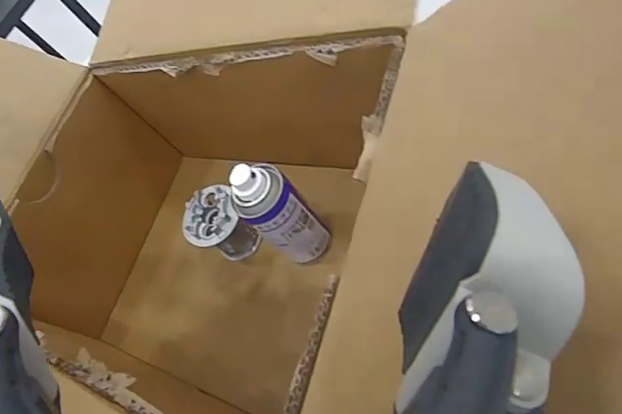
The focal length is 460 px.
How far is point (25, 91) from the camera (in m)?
0.417
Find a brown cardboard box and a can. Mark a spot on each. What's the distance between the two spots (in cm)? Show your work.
Brown cardboard box: pixel (263, 34), depth ≈ 30.4 cm
Can: pixel (267, 200), depth ≈ 30.8 cm
Difference across the image ≈ 11.1 cm
Depth difference = 30.8 - 30.4 = 0.4 cm
Total distance = √(difference across the image² + depth difference²) = √(11.1² + 0.4²) = 11.1 cm
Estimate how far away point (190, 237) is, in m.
0.386
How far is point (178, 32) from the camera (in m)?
0.360
